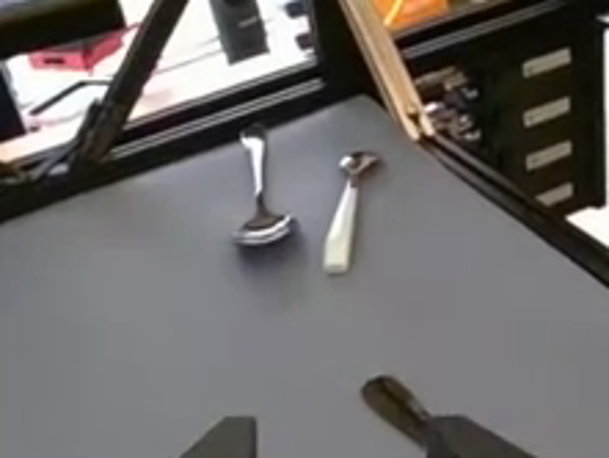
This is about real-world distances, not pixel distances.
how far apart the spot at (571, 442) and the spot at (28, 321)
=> 330 millimetres
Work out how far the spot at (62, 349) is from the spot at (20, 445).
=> 79 millimetres
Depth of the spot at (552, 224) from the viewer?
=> 524 millimetres
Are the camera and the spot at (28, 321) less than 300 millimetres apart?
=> no
